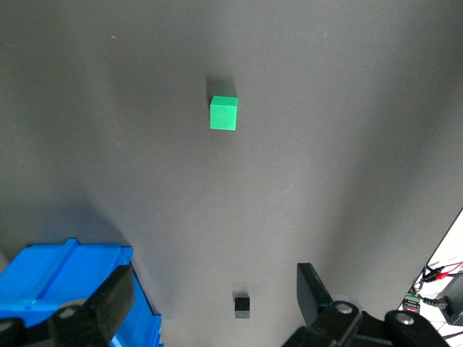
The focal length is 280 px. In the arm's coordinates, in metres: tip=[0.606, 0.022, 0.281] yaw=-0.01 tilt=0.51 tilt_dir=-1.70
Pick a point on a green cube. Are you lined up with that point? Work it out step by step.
Green cube: at (224, 106)
Where the gripper would land: (236, 116)
Error right in the picture ~ -0.016 m
Error up in the picture ~ 0.013 m
Picture right, in the arm's axes = (cos(yaw), sin(yaw)) = (cos(-0.01), sin(-0.01)) = (1.000, -0.010)
Picture up, in the arm's axes = (-sin(yaw), cos(yaw)) = (0.010, 1.000)
Move = error right * picture right + error up * picture up = -0.016 * (1.000, -0.010) + 0.013 * (0.010, 1.000) = (-0.016, 0.013) m
Goal = tip + move = (0.606, 0.022) + (-0.016, 0.013) = (0.590, 0.035) m
Distance to move = sqrt((-0.016)**2 + 0.013**2) = 0.021 m
Lined up (within 0.02 m)? 0.021 >= 0.02, so no
